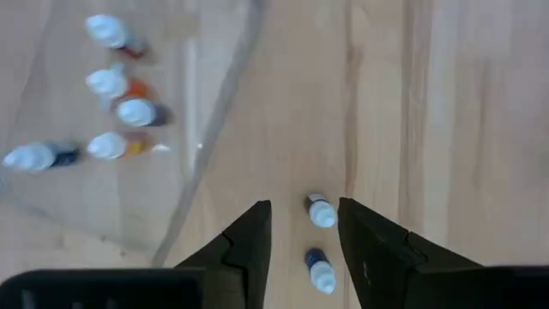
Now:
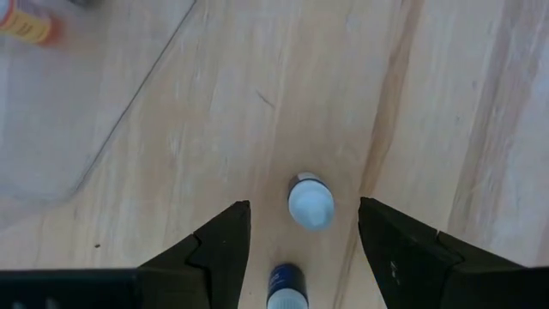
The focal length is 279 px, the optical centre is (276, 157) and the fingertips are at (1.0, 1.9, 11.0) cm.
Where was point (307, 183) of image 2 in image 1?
[318, 203]
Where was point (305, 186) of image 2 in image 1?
[317, 205]
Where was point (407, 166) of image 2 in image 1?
[368, 180]
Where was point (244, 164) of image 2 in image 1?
[274, 194]
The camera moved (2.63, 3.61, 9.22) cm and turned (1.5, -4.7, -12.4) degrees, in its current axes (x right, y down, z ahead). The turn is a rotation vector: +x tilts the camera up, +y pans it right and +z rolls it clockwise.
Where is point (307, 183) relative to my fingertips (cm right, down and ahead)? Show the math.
In image 1: (318, 203)
Lens distortion: small
With the camera's turn undone = (318, 203) rotated by (-1.5, 4.7, 12.4) degrees = (330, 222)
Disparity in y = 222 - 183 = 39 px
Pixels from centre = 222 - 157 = 65 px
Depth = (focal length · move down - pixels from centre · move ahead) / disparity = (279 · 3.61 - 65 · 9.22) / 39 = (1007.19 - 599.3) / 39 = 407.89 / 39 = 10.5 cm
Right of the camera = (x - centre x) · depth / focal length = (307 - 276) · 10.5 / 279 = 1.2 cm
Down from the camera = (y - centre y) · depth / focal length = (183 - 157) · 10.5 / 279 = 1.0 cm
From the fingertips = (right, down, depth) - fingertips = (1.2, 1.0, 10.5) - (1.0, 1.9, 11.0) = (0.2, -0.9, -0.5) cm
Would closing now pinch that exact spot? maybe
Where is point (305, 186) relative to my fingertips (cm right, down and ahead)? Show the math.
In image 1: (317, 205)
Lens distortion: small
With the camera's turn undone = (317, 205) rotated by (-1.5, 4.7, 12.4) degrees = (328, 224)
Disparity in y = 224 - 186 = 38 px
Pixels from centre = 224 - 157 = 67 px
Depth = (focal length · move down - pixels from centre · move ahead) / disparity = (279 · 3.61 - 67 · 9.22) / 38 = (1007.19 - 617.74) / 38 = 389.45 / 38 = 10.2 cm
Right of the camera = (x - centre x) · depth / focal length = (305 - 276) · 10.2 / 279 = 1.1 cm
Down from the camera = (y - centre y) · depth / focal length = (186 - 157) · 10.2 / 279 = 1.1 cm
From the fingertips = (right, down, depth) - fingertips = (1.1, 1.1, 10.2) - (1.0, 1.9, 11.0) = (0.1, -0.8, -0.8) cm
Would closing now pinch that exact spot? yes
